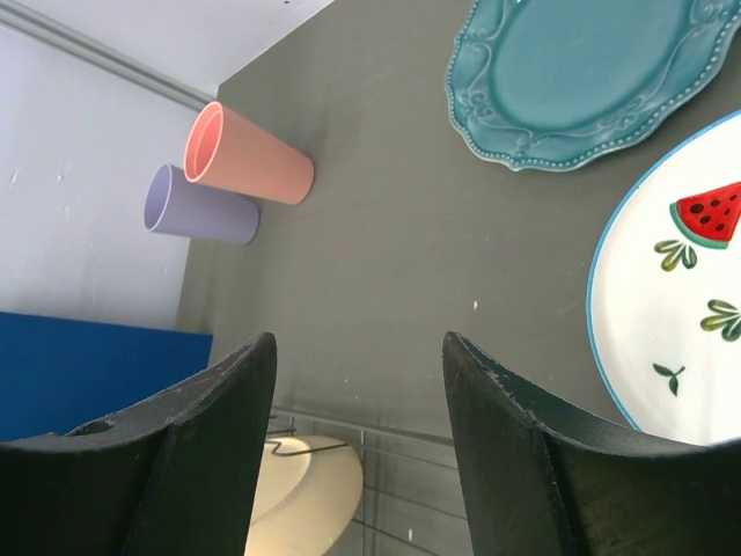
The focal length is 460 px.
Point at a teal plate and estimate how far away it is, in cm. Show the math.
Position in the image: (579, 70)
Endpoints: (446, 85), (706, 85)
Apparent size = 706 - 446 = 260 px
Real size ~ 18.7 cm
Distance from the camera = focal length * real size / apparent size = 460 * 18.7 / 260 = 33.1 cm
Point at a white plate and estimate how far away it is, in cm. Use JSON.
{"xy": [683, 324], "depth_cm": 24.4}
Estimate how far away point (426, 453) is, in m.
0.356
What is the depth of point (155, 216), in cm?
57.2
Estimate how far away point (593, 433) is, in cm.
7.1
